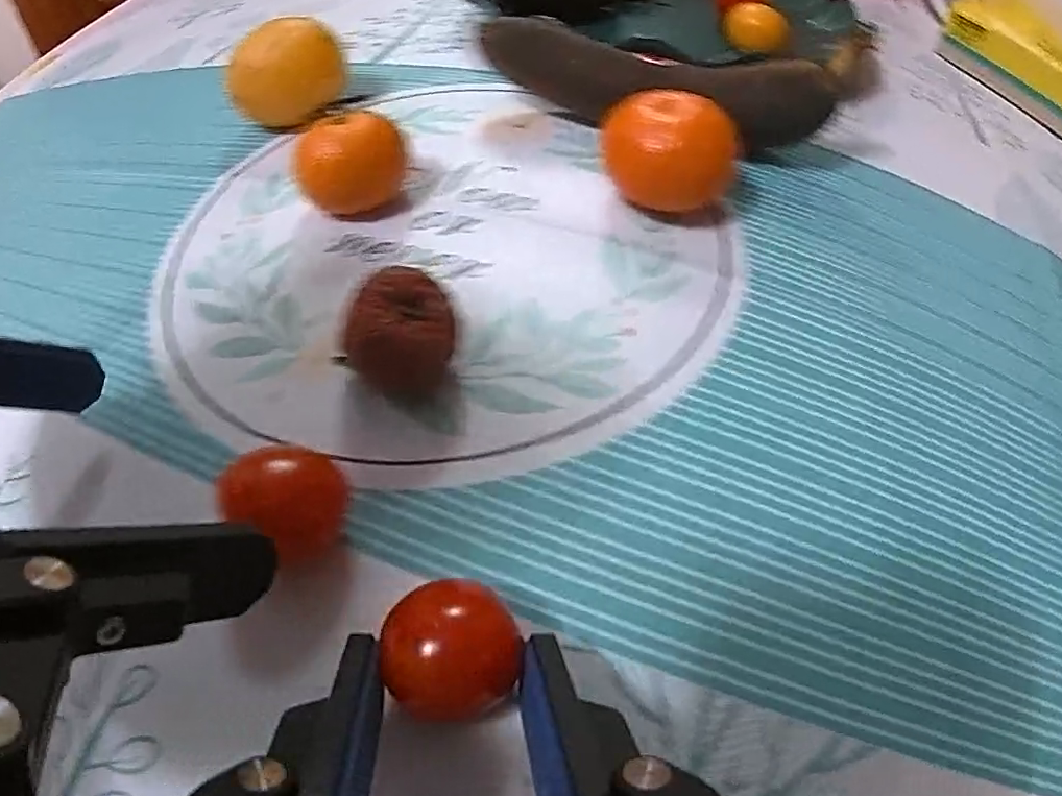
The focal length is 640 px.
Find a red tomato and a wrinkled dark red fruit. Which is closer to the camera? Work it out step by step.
Red tomato: pixel (451, 651), depth: about 10.8 cm
Wrinkled dark red fruit: pixel (399, 333), depth: about 14.6 cm
Comparison: 10.8 < 14.6
Closer to the camera: red tomato
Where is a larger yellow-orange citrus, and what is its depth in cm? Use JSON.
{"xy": [287, 72], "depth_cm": 21.4}
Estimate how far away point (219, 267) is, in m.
0.202
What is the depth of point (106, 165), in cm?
26.1
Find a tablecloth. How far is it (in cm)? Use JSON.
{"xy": [918, 437], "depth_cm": 14.1}
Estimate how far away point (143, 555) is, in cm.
8.9
